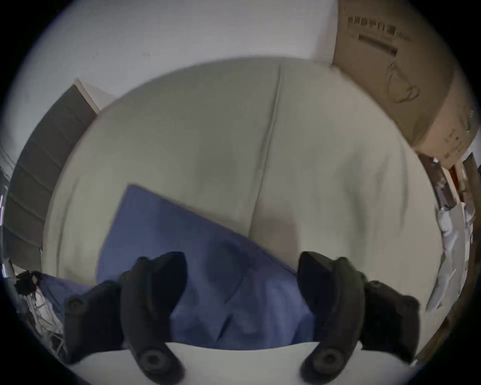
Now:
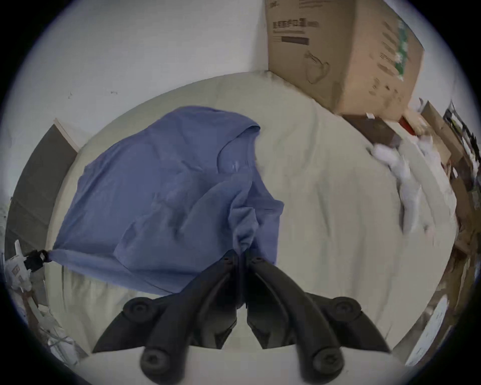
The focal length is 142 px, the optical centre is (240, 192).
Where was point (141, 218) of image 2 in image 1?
hidden
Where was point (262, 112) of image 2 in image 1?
[352, 124]
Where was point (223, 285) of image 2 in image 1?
on the gripper
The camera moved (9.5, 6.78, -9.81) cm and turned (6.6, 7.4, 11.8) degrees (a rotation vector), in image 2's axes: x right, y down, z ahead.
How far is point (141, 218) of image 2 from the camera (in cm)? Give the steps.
Match in image 1: hidden, so can't triangulate
Estimated depth: about 17.6 cm
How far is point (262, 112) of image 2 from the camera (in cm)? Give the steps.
Match in image 1: (352, 124)
Lens distortion: too large to triangulate
Estimated depth: about 32.8 cm
